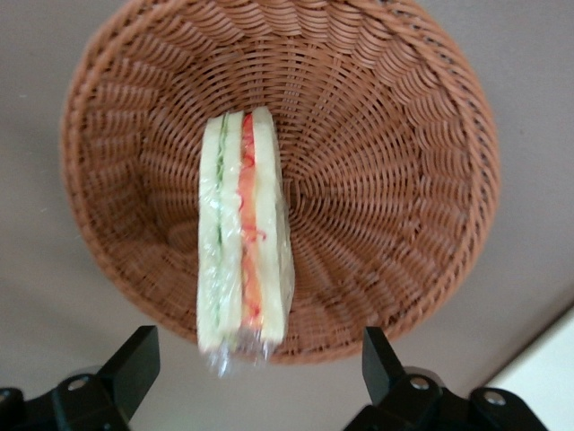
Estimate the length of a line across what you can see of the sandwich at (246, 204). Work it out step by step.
Real size ≈ 15.0 cm
Opposite edges: (244, 353), (248, 114)
Size in the image = sqrt((248 - 244)^2 + (353 - 114)^2) = 239 px
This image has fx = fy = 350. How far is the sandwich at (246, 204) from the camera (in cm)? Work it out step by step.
Depth = focal length * real size / size in the image = 350 * 15.0 / 239 = 22.0 cm
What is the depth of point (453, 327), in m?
0.344
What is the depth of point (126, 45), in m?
0.204
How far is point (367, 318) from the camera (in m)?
0.296
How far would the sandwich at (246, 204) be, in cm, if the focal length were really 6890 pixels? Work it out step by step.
Depth = focal length * real size / size in the image = 6890 * 15.0 / 239 = 432.4 cm
